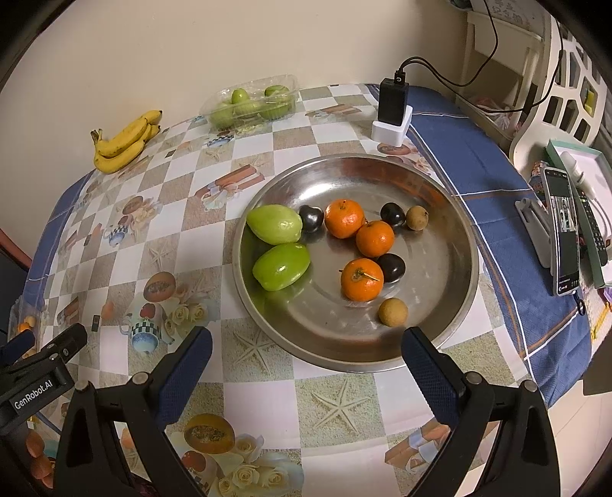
Guess the length of the green fruit seen at <281, 266>. (in inches)
2.1
How wide do my fingers need to spread to hold the green fruit seen at <281, 266>? (in inches)
1.4
The green fruit seen at <281, 266> from the steel bowl seen at <332, 332>, distance? (in inches)
2.8
